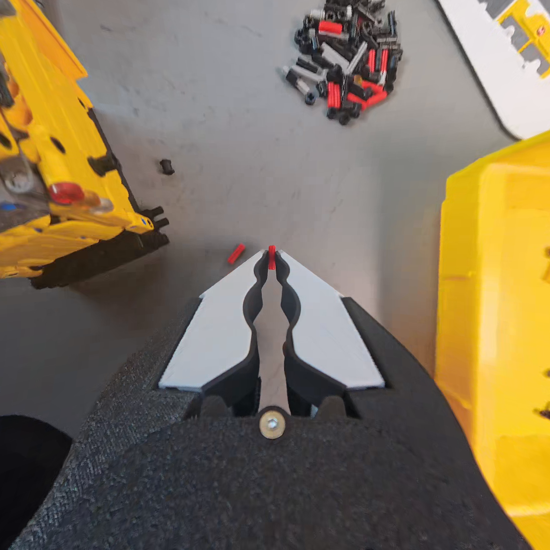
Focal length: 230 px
the point at (474, 159) observed depth ... 180 millimeters
distance from the point at (94, 388) to the point at (531, 143) ... 287 millimeters
estimated depth of the point at (148, 69) ... 157 millimeters
